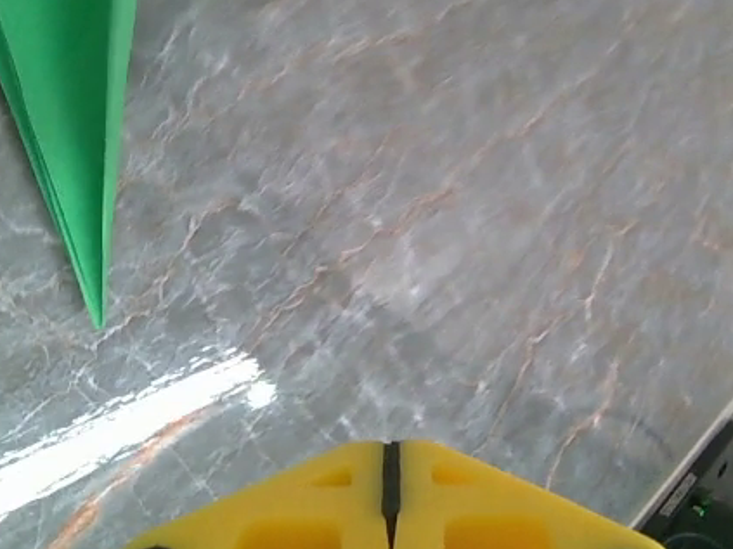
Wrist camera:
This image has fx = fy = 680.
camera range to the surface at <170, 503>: 183 millimetres
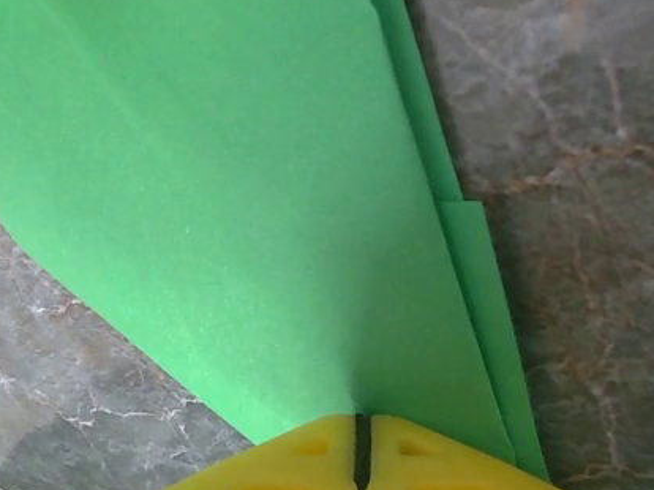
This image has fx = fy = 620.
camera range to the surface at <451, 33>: 61 millimetres
